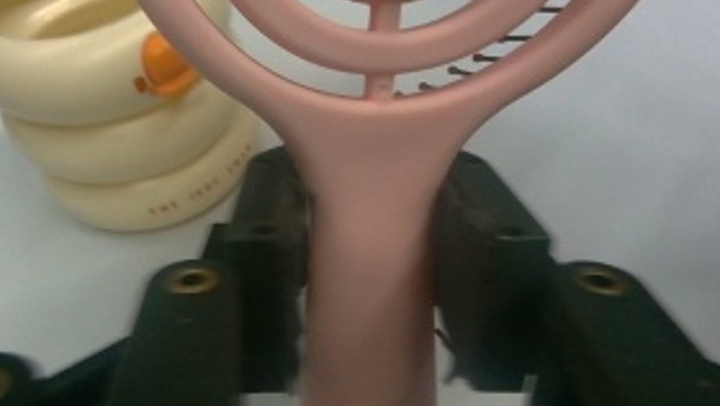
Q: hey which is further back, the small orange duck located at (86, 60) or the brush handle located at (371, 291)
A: The small orange duck.
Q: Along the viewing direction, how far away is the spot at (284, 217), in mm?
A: Approximately 79 mm.
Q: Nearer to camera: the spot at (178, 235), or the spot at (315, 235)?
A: The spot at (315, 235).
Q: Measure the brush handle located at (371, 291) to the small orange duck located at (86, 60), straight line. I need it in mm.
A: Approximately 136 mm.
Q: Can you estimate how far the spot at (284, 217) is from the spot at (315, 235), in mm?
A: Approximately 9 mm.
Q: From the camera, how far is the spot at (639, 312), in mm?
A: Approximately 68 mm.
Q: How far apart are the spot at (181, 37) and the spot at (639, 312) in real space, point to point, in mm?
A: Approximately 64 mm.
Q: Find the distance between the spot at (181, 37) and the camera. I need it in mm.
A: Approximately 69 mm.
